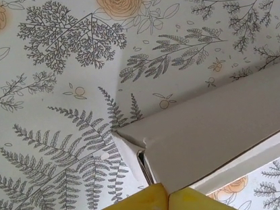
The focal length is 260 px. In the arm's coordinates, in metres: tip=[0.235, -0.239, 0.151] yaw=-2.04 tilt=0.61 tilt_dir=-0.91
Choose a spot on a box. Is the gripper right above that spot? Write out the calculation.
Box: at (249, 122)
Where the gripper would land: (123, 159)
Offset right in the image ≈ 0.043 m
Offset up in the image ≈ 0.028 m
Image right, in the arm's axes = (cos(yaw), sin(yaw)) = (cos(-2.04), sin(-2.04)) = (-0.452, -0.892)
Image up, in the arm's axes = (-sin(yaw), cos(yaw)) = (0.892, -0.452)
Move = offset right × image right + offset up × image up = 0.043 × (-0.452, -0.892) + 0.028 × (0.892, -0.452) = (0.006, -0.051) m
Target = tip + move = (0.235, -0.239) + (0.006, -0.051) = (0.241, -0.290) m
Length of the move = √(0.006² + (-0.051)²) = 0.051 m
Lined up (within 0.02 m)? 0.051 ≥ 0.02, so no
